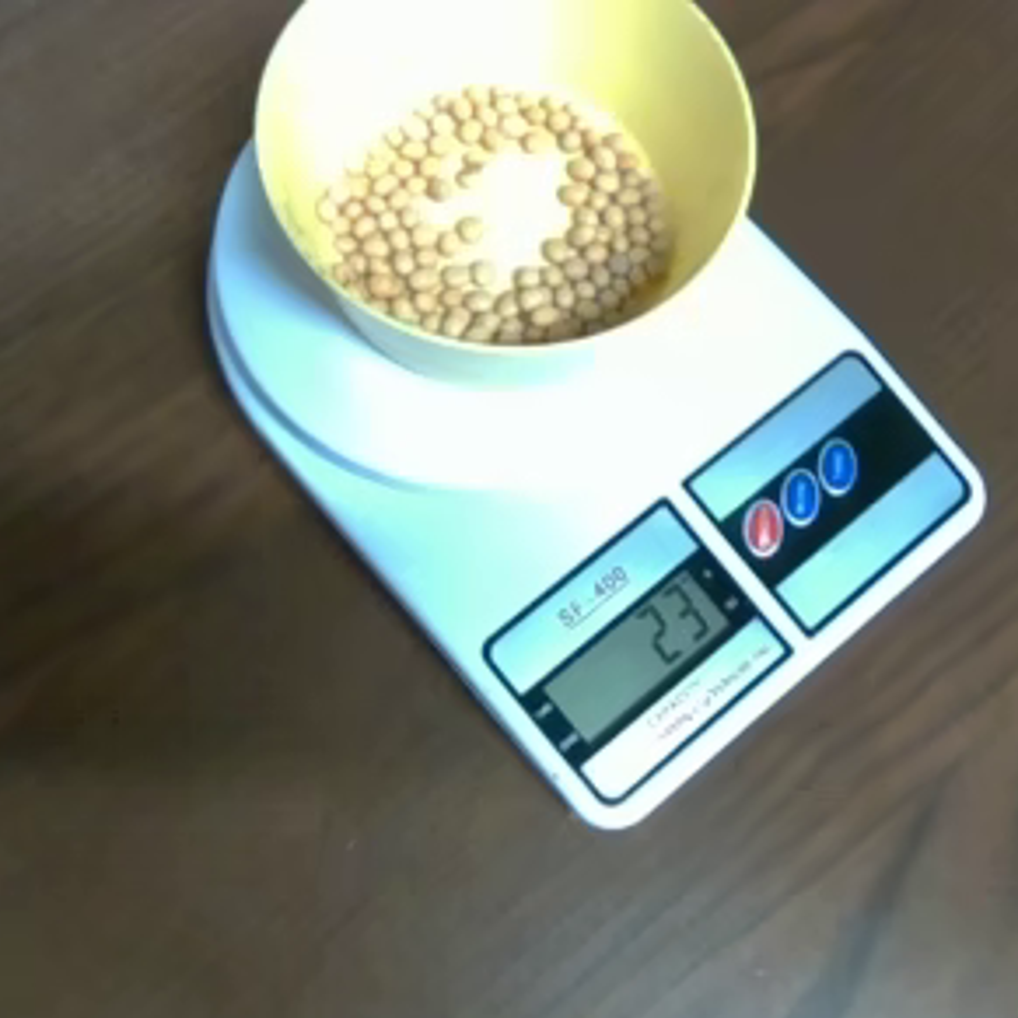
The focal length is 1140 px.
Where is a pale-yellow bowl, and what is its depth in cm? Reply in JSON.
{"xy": [627, 54], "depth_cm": 29.9}
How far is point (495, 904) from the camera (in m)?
0.303
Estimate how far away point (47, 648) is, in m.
0.316
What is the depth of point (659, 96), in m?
0.298
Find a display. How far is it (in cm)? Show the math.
Pixel: (659, 641)
Edge pixels: (567, 715), (710, 596)
Size in pixels = sqrt((710 - 567)^2 + (715 - 596)^2) = 186 px
Real size: about 5.1 cm
Depth = focal length * real size / size in pixels = 1140 * 5.1 / 186 = 31.3 cm
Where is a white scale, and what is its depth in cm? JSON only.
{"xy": [641, 526], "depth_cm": 31.0}
